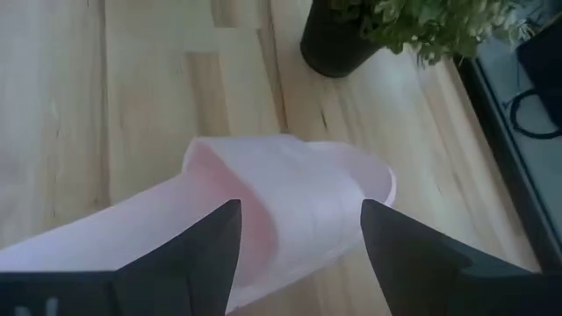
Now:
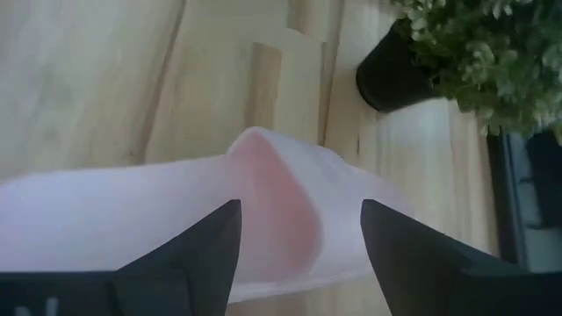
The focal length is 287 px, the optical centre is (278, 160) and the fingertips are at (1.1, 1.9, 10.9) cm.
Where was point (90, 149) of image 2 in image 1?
[54, 210]
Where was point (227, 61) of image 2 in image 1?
[164, 79]
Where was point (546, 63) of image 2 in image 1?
out of view
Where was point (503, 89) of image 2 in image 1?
[423, 17]
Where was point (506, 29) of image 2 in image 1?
out of view
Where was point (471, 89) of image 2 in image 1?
[397, 28]
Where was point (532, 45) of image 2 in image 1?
out of view
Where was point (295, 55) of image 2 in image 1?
[232, 51]
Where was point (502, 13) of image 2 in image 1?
out of view
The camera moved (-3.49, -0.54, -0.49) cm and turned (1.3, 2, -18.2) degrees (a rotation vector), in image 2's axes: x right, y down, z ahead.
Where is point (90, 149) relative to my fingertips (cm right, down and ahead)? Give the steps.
Same point in image 1: (54, 210)
Lens distortion: small
Corrected for the turn = (54, 210) rotated by (-1.3, -2, 18.2) degrees = (32, 142)
Shift in x = 32 - 90 = -58 px
Pixels from centre = 32 - 278 = -246 px
Depth = (focal length * move right - pixels from centre * move ahead) / shift = (287 * (-3.49) - (-246) * (-0.49)) / (-58) = (-1001.63 - 120.54) / (-58) = -1122.17 / (-58) = 19.3 cm
Right of the camera ~ -12.8 cm
Down from the camera ~ -0.7 cm
From the fingertips = (right, down, depth) - fingertips = (-12.8, -0.7, 19.3) - (1.1, 1.9, 10.9) = (-13.9, -2.6, 8.4) cm
Between the fingers? no
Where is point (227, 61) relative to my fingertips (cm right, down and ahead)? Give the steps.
Same point in image 1: (164, 79)
Lens distortion: small
Corrected for the turn = (164, 79) rotated by (-1.3, -2, 18.2) degrees = (184, 52)
Shift in x = 184 - 227 = -43 px
Pixels from centre = 184 - 278 = -94 px
Depth = (focal length * move right - pixels from centre * move ahead) / shift = (287 * (-3.49) - (-94) * (-0.49)) / (-43) = (-1001.63 - 46.06) / (-43) = -1047.69 / (-43) = 24.4 cm
Right of the camera = (x - centre x) * depth / focal length = (227 - 278) * 24.4 / 287 = -4.3 cm
Down from the camera = (y - centre y) * depth / focal length = (61 - 160) * 24.4 / 287 = -8.4 cm
From the fingertips = (right, down, depth) - fingertips = (-4.3, -8.4, 24.4) - (1.1, 1.9, 10.9) = (-5.4, -10.3, 13.5) cm
Between the fingers? no
